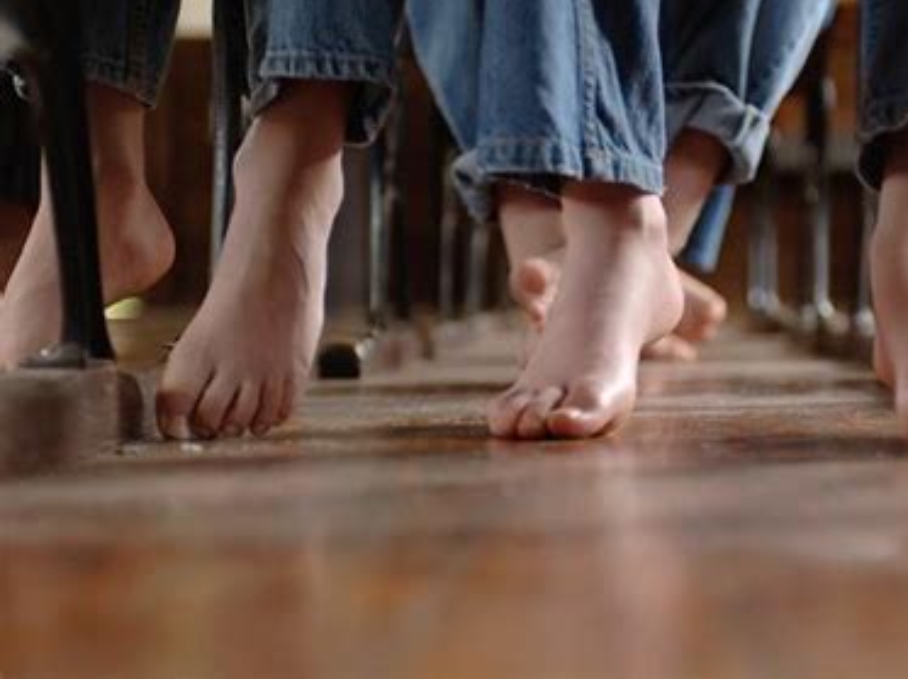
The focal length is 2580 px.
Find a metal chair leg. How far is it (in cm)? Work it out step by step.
Pixel: (765, 249)
Opposite edges: (768, 327), (770, 139)
Size in the image = √((770 − 768)² + (327 − 139)²) = 188 px
Physical size ≈ 22.3 cm
Distance = focal length × physical size / size in the image = 2580 × 22.3 / 188 = 306.0 cm
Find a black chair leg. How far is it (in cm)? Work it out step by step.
Pixel: (819, 215)
Opposite edges: (819, 349), (821, 45)
Size in the image = √((821 − 819)² + (349 − 45)²) = 304 px
Physical size ≈ 28.6 cm
Distance = focal length × physical size / size in the image = 2580 × 28.6 / 304 = 242.7 cm
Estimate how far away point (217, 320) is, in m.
1.365
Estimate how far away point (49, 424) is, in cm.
124.4
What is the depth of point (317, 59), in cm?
137.3
